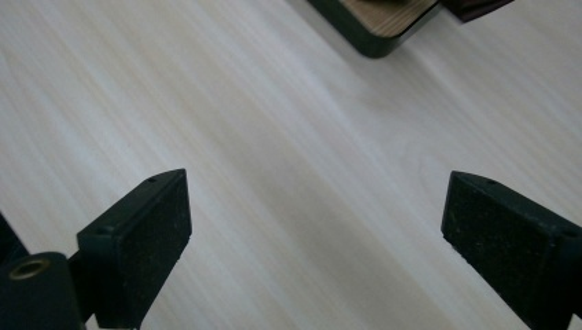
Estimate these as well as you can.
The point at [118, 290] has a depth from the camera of 0.061 m.
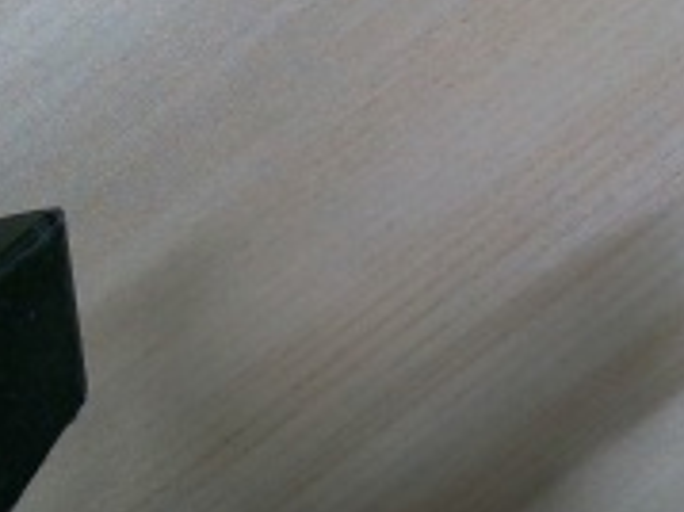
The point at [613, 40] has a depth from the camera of 0.115 m.
